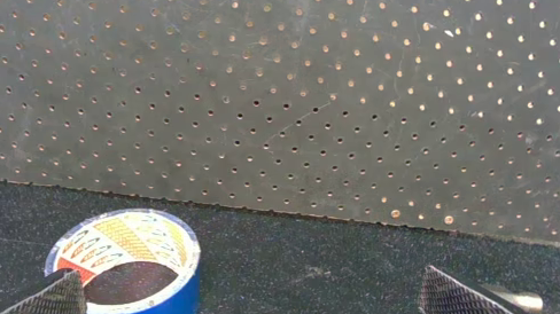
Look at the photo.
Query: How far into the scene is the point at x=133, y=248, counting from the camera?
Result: 0.275 m.
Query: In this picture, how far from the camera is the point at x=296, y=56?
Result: 0.313 m.
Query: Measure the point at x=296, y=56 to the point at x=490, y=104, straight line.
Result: 0.171 m.
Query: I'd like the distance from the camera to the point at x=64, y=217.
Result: 0.318 m.
